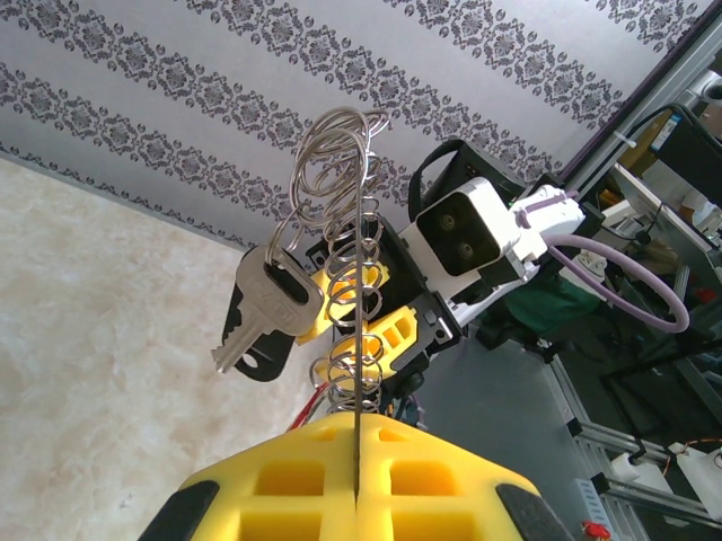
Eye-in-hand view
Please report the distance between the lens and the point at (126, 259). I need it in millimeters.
636
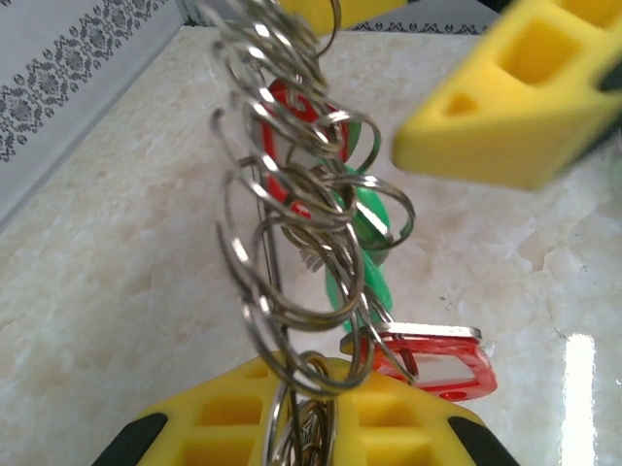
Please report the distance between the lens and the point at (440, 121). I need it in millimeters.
75
